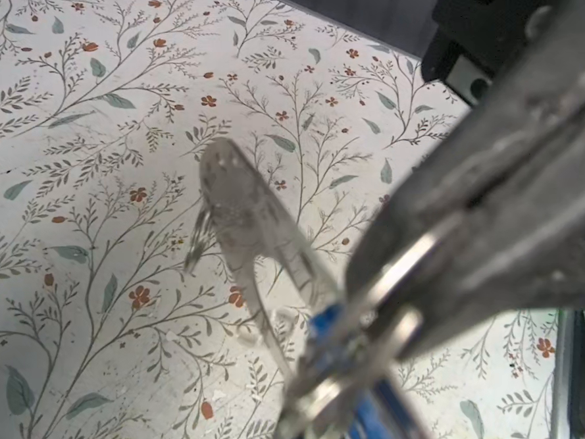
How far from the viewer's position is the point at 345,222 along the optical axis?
16.09 inches

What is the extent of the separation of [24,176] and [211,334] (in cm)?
21.2

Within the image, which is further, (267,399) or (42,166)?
(42,166)

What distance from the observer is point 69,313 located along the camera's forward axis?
1.103 feet

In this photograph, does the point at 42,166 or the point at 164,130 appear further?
the point at 164,130

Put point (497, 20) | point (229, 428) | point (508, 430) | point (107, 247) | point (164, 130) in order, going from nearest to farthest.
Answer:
1. point (497, 20)
2. point (229, 428)
3. point (508, 430)
4. point (107, 247)
5. point (164, 130)

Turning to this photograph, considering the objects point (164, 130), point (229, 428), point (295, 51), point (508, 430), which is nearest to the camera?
point (229, 428)

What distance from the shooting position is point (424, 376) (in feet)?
1.136

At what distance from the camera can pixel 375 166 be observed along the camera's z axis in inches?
17.68

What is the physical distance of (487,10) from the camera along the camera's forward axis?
0.105 m

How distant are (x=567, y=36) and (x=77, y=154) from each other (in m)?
0.427

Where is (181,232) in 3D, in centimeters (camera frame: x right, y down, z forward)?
(-9.3, 0.8, 38.2)

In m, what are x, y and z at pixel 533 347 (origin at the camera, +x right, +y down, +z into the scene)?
(0.198, 0.096, 0.370)

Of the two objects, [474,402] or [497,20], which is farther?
[474,402]

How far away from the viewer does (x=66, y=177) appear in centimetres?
39.4

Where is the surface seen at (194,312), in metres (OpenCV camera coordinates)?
(-0.074, 0.065, 0.348)

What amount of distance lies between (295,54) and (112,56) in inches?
8.15

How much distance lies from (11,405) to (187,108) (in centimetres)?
27.6

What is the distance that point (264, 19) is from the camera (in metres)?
0.554

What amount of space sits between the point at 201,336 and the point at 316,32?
0.386 meters

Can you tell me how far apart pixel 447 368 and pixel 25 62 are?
48.8cm

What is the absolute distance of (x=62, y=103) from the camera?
1.436 feet

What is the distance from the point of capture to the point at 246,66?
50.2 cm
